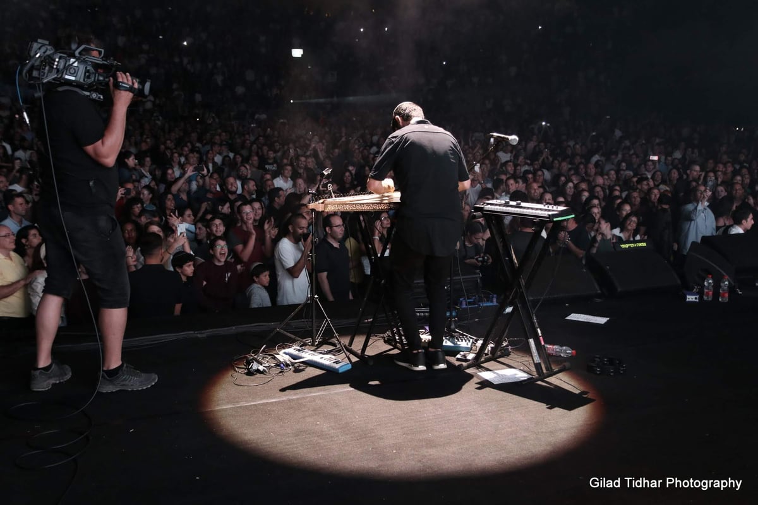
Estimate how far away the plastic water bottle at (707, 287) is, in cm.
471.5
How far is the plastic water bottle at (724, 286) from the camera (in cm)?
465.6
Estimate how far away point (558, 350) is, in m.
3.375
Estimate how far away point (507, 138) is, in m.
2.896
